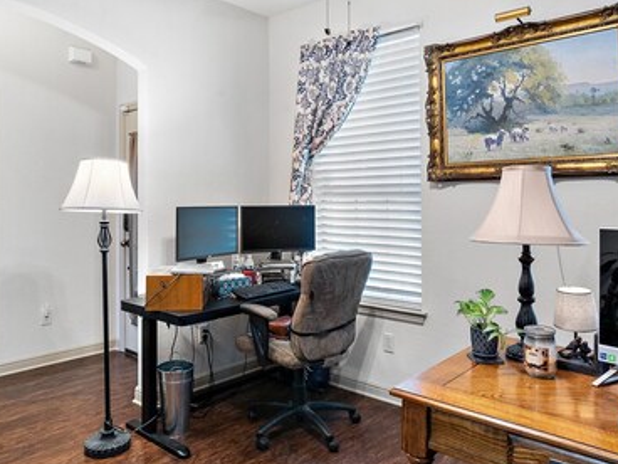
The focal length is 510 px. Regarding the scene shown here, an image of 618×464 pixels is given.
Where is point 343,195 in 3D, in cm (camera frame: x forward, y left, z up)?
(365, -25, 26)

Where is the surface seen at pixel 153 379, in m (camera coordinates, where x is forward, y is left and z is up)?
(2.98, 0.90, -0.85)

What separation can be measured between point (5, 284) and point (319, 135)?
8.67 feet

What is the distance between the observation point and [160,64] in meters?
3.37

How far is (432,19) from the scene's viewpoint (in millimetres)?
3067

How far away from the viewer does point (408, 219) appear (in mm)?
3268

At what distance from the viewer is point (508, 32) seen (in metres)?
2.71

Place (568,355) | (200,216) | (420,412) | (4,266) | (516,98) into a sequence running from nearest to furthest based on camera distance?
(420,412), (568,355), (516,98), (200,216), (4,266)

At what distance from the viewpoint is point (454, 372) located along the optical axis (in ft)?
5.77

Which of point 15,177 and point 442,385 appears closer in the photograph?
point 442,385

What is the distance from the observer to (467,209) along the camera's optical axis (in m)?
2.96

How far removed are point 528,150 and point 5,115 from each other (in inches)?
146

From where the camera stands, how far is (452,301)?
3.02 m

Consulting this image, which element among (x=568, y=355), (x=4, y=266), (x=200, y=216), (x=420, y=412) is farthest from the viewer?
(x=4, y=266)

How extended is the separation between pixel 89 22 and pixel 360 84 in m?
1.72

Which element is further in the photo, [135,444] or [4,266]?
[4,266]

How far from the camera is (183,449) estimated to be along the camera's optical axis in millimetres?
2700

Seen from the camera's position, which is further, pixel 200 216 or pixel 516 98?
pixel 200 216

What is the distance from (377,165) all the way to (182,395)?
6.19ft

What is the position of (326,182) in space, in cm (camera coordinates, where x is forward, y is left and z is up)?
(374, -13, 37)

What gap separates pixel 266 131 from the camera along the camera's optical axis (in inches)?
159

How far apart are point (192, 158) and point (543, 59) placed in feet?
7.52

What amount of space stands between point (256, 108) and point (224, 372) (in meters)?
2.03
